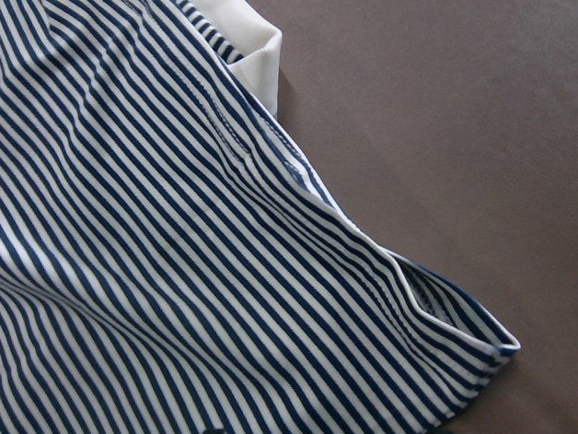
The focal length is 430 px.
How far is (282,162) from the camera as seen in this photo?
0.598 feet

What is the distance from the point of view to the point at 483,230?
0.18 m

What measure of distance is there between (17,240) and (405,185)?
18.2 centimetres

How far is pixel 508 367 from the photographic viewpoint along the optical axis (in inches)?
6.67

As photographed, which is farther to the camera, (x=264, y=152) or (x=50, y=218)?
(x=50, y=218)

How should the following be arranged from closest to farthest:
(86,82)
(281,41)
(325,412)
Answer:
(325,412), (281,41), (86,82)

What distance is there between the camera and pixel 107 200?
207mm

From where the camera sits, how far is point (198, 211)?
200mm

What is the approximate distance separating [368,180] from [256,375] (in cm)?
9.9

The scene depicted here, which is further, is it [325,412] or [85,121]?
[85,121]

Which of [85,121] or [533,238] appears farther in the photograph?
[85,121]

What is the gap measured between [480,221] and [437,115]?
52 mm

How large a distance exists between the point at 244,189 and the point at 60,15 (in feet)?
0.47

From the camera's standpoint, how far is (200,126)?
7.91 inches

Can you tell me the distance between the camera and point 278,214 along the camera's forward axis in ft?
0.62

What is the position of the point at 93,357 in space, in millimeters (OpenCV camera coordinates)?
(-88, 64, 193)

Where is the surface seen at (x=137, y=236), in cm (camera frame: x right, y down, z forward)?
(-7.2, 0.9, 20.3)

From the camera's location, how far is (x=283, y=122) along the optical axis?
0.21 m

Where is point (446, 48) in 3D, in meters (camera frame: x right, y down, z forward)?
(0.075, -0.080, 0.202)

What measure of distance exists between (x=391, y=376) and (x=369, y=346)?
0.047ft

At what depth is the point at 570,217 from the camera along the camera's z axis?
178 millimetres

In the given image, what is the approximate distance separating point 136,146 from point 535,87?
0.620 feet

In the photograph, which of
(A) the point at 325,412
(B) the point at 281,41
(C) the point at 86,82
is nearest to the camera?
(A) the point at 325,412
